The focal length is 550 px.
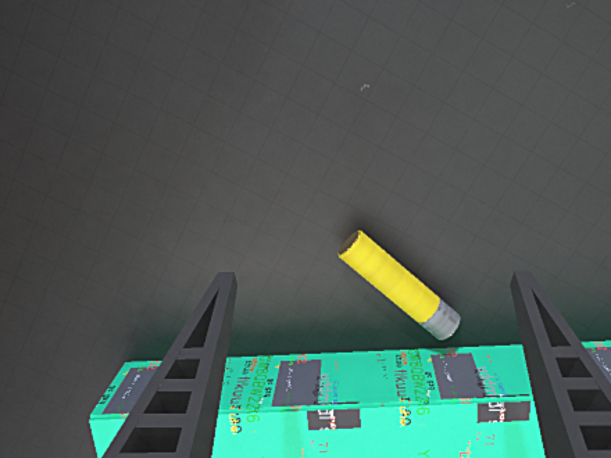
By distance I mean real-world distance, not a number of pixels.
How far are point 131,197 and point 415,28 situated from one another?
9.9 centimetres

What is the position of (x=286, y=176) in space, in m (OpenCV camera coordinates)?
(-0.006, -0.016, 0.170)

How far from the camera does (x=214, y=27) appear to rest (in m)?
0.156

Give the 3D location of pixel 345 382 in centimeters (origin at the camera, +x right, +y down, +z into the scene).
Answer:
(1.3, 4.8, 17.4)

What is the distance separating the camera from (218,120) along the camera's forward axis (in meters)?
0.165

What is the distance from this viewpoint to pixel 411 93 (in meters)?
0.158

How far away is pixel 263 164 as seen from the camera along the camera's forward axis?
169mm

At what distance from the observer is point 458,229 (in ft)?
0.562

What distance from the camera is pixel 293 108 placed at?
0.162 metres

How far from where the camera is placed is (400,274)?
0.169 m

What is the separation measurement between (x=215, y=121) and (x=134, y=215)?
0.040 m

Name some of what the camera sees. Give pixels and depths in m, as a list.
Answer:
- battery [399, 285]: 0.168 m

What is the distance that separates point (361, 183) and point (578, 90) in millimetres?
69

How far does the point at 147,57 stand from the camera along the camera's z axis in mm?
160
